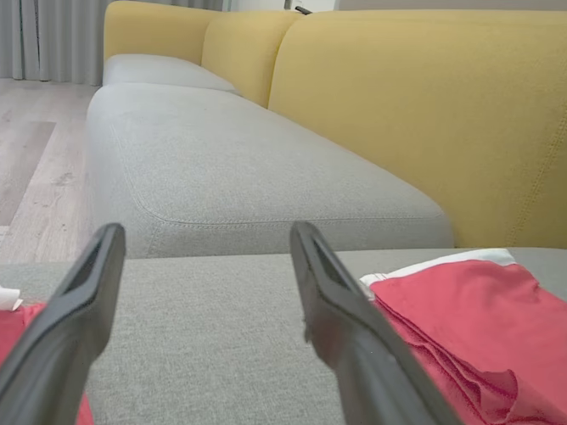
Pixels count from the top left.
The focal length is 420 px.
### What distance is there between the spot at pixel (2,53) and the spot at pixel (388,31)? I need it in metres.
3.11 metres

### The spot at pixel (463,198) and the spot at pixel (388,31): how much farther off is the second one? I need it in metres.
0.23 metres

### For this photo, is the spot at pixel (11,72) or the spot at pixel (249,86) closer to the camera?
the spot at pixel (249,86)

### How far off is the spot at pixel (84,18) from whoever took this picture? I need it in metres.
2.98 metres

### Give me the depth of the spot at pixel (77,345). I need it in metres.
0.07 metres

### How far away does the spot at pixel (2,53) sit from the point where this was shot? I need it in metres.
2.83 metres

